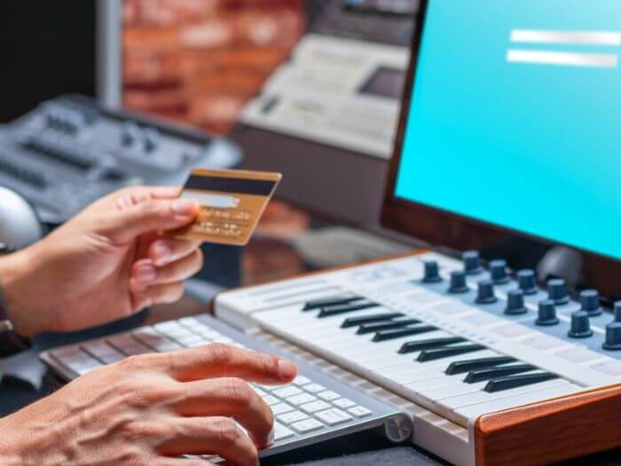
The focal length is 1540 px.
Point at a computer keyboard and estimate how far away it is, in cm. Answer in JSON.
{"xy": [286, 402], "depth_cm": 89.6}
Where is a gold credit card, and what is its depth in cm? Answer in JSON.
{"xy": [227, 204], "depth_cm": 104.1}
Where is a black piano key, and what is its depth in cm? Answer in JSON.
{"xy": [517, 381], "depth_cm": 87.6}
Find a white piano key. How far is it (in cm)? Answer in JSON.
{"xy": [515, 401], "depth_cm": 84.8}
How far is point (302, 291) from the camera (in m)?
1.077
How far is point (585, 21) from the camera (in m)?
1.003
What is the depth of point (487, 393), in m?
0.867
